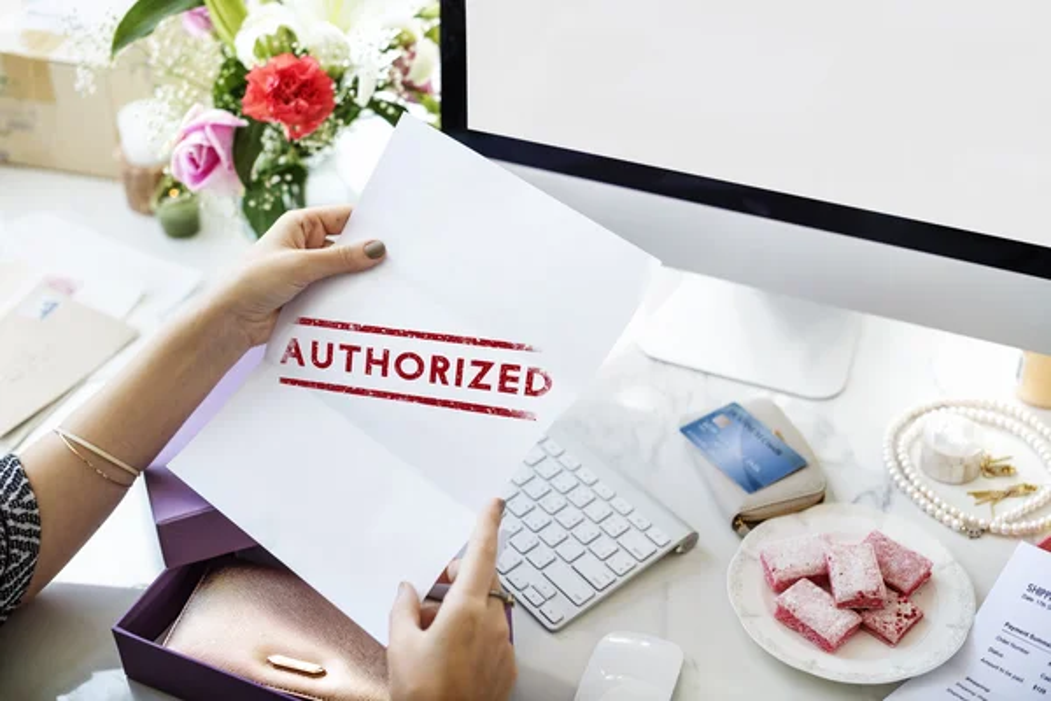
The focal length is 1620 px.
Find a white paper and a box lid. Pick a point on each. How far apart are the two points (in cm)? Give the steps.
White paper: pixel (417, 449), depth: about 105.5 cm
Box lid: pixel (183, 502), depth: about 110.9 cm
Offset in the image plane: about 16.9 cm
Depth offset = 110.9 - 105.5 = 5.4 cm
Distance = sqrt(offset in the image plane^2 + depth offset^2) = sqrt(16.9^2 + 5.4^2) = 17.7 cm
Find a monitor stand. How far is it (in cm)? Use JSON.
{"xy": [754, 337], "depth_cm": 140.7}
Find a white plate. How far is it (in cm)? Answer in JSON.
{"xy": [862, 645], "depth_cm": 113.3}
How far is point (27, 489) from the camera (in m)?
1.129
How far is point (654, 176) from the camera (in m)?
1.186
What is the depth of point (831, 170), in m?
1.121
